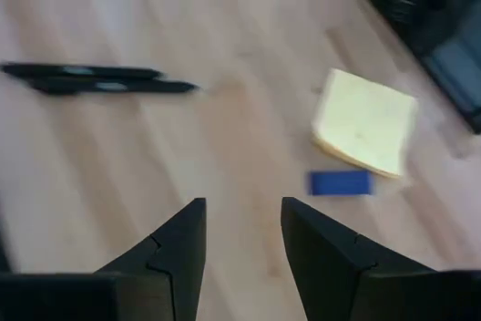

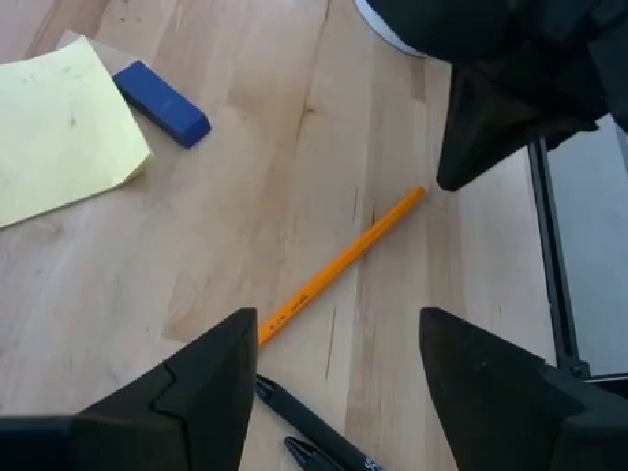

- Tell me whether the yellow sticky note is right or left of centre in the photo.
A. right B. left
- B
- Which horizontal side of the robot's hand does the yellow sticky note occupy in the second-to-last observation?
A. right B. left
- A
